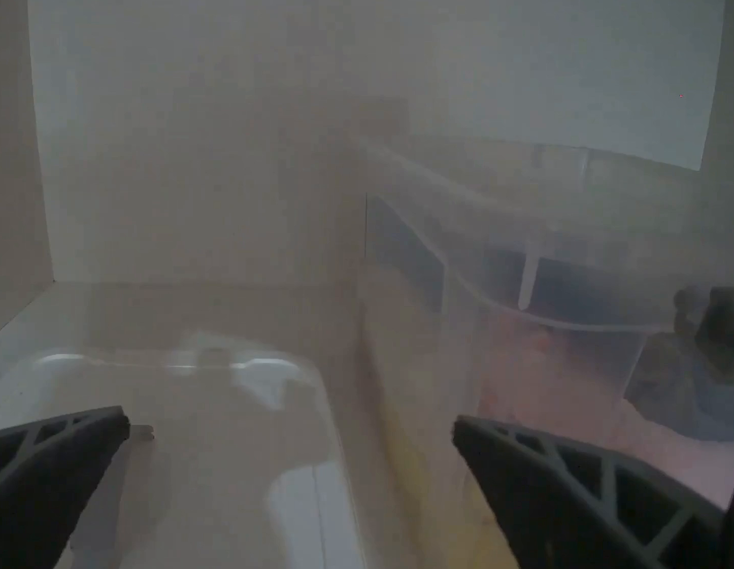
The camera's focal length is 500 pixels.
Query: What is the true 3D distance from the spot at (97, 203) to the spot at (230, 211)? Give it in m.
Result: 0.179 m
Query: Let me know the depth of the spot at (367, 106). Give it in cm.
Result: 63.4 cm
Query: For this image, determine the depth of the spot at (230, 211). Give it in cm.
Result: 64.5 cm
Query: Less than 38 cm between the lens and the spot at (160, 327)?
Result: no
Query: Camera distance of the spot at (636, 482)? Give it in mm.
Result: 77 mm
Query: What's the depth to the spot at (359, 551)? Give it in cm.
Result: 28.4 cm
